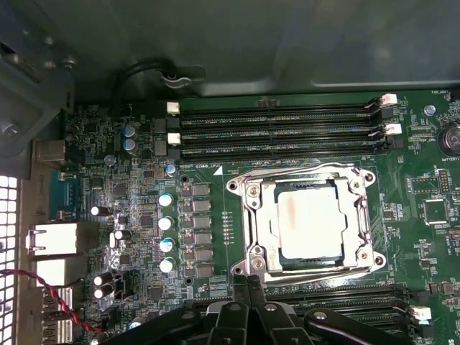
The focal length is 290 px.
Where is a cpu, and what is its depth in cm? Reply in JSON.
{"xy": [310, 219], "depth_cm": 18.2}
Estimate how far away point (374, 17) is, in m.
0.129
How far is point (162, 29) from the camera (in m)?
0.131
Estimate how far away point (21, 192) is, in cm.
15.1
